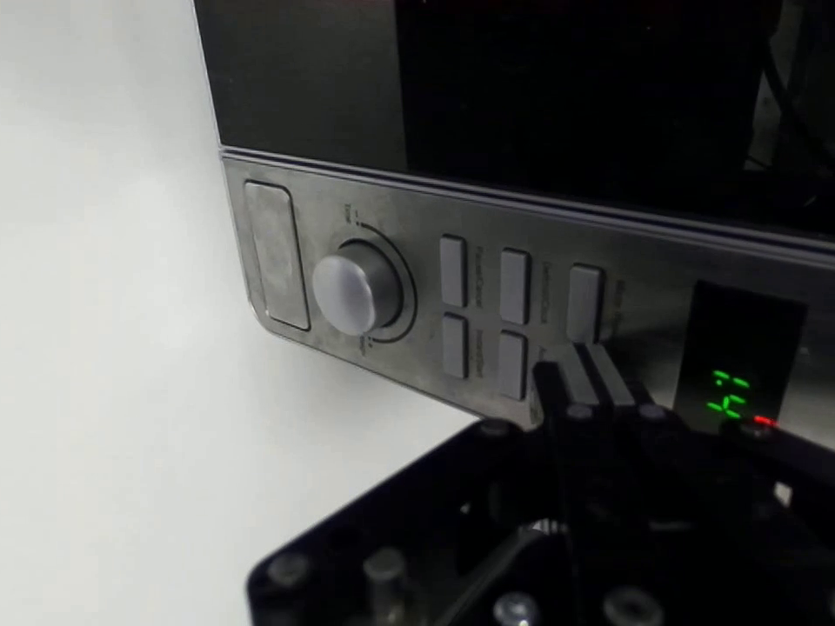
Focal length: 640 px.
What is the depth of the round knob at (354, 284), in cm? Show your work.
Real span ≈ 2.8 cm
Endpoints: (336, 252), (380, 329)
Span in pixels = √((380 − 336)² + (329 − 252)²) = 89 px
Depth = focal length × real span ÷ span in pixels = 640 × 2.8 ÷ 89 = 20.1 cm
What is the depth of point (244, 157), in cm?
23.4
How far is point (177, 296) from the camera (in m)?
0.246
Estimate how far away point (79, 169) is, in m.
0.207
